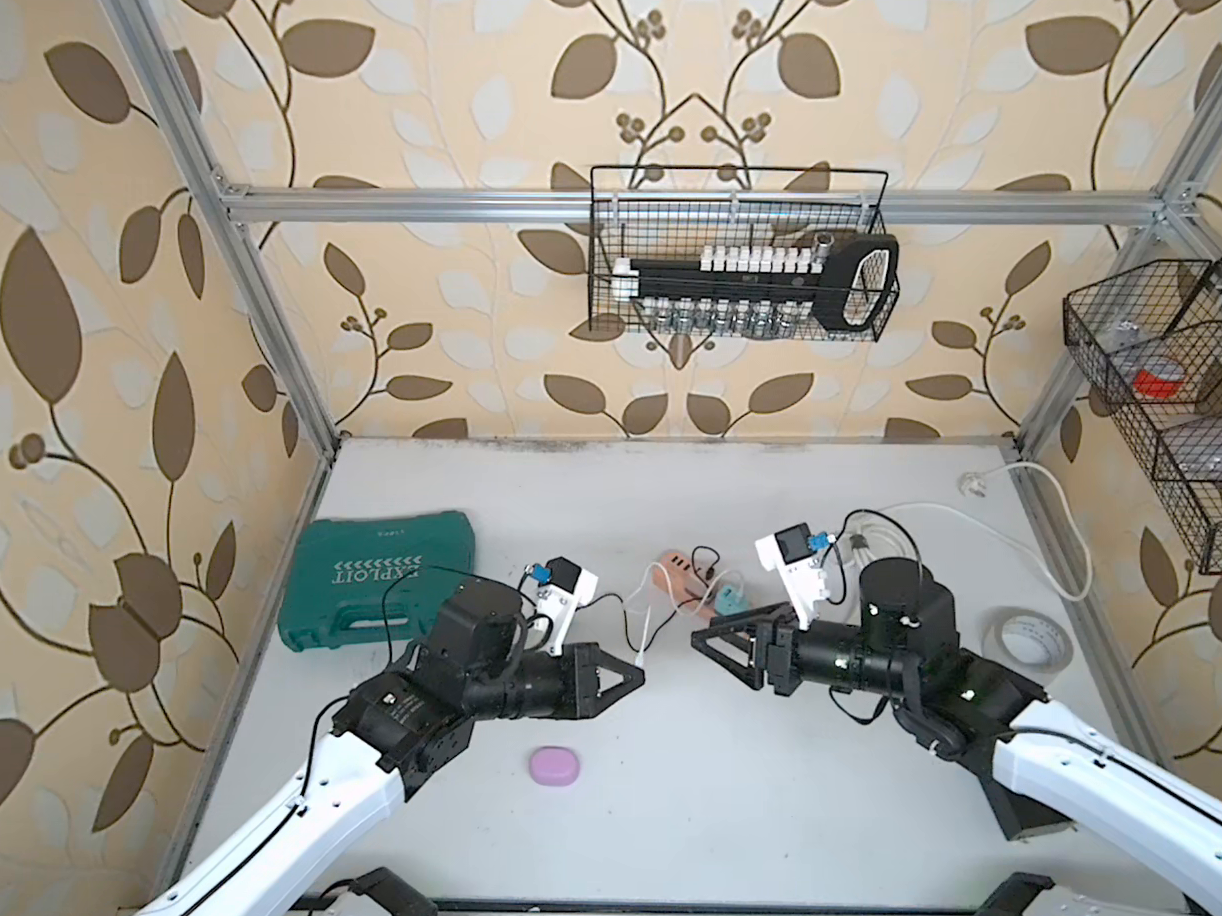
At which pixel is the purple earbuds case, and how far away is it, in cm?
(553, 767), 87.2 cm
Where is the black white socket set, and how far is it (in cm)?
(843, 281), 83.9 cm
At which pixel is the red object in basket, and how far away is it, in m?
(1149, 383), 0.817 m
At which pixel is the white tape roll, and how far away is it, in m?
(1022, 638), 0.978 m
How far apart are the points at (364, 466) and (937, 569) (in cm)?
91.7
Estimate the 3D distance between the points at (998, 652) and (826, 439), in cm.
45.4
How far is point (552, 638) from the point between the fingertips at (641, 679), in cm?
11.2
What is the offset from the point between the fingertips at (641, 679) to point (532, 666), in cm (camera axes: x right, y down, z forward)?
-9.6, -3.0, -8.5
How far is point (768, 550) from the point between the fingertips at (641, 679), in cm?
18.2
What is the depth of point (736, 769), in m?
0.88
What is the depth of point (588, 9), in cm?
78.8
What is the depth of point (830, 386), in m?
1.18
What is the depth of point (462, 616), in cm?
56.2
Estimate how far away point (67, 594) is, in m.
0.72
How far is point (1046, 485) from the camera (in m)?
1.20
